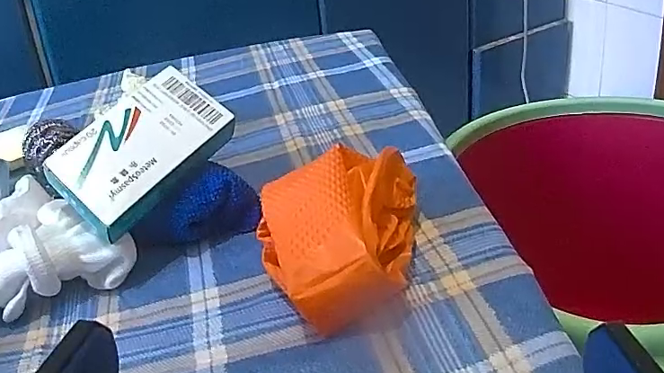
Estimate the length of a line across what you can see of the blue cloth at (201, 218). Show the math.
True size ≈ 5.1 cm
Opposite edges: (169, 245), (247, 182)
Size in pixels = √((247 - 169)² + (245 - 182)²) = 100 px
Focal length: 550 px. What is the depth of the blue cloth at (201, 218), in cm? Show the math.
Depth = focal length × true size / size in pixels = 550 × 5.1 / 100 = 28.1 cm
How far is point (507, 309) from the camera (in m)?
0.208
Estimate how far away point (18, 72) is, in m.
0.667
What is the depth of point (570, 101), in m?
0.413
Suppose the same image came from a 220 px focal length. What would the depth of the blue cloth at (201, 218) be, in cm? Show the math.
Depth = focal length × true size / size in pixels = 220 × 5.1 / 100 = 11.2 cm
